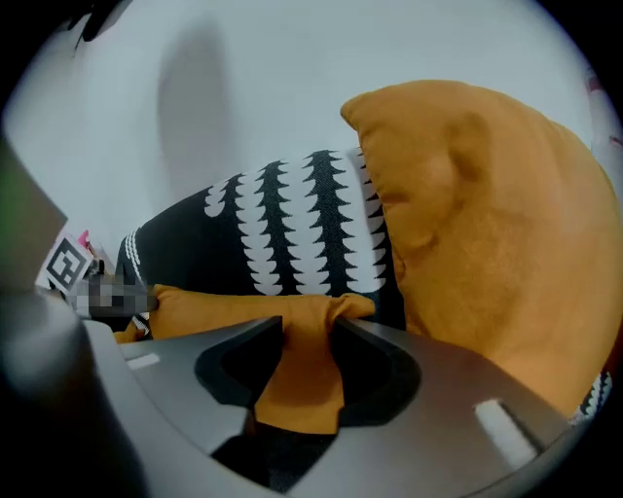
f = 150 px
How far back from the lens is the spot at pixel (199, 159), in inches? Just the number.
9.3
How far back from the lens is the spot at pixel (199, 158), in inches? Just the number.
9.3
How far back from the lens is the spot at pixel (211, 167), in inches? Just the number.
9.5
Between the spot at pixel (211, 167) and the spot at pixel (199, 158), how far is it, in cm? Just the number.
4.5
